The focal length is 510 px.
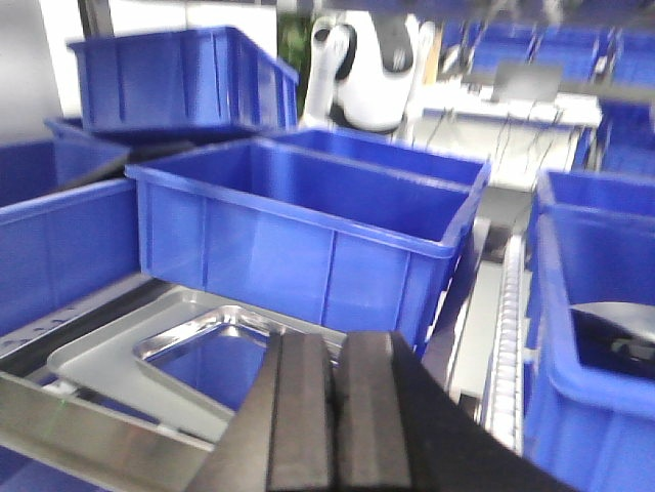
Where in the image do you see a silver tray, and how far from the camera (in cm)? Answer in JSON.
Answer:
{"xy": [205, 343], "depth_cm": 66.3}

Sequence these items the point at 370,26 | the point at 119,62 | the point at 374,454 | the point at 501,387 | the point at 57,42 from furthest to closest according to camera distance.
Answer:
the point at 370,26 > the point at 57,42 > the point at 119,62 > the point at 501,387 > the point at 374,454

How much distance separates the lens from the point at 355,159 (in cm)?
126.4

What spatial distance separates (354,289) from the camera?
2.180ft

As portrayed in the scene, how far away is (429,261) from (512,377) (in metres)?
0.190

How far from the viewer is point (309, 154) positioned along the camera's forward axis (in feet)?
3.248

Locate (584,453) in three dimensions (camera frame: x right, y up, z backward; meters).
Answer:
(0.182, -0.157, -0.358)

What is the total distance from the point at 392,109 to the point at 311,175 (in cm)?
96.8

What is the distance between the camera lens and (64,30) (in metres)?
1.247

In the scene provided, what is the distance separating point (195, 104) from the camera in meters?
0.980

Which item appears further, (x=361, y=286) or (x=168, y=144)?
(x=168, y=144)

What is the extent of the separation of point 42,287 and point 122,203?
16.5 centimetres

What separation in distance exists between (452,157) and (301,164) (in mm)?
365

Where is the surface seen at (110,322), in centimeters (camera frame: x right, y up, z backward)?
(-28.8, -12.5, -68.6)

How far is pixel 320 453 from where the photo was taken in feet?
0.267

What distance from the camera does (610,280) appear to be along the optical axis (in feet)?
2.407

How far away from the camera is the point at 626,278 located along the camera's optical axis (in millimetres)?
722

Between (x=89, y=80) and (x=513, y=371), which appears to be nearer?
(x=513, y=371)
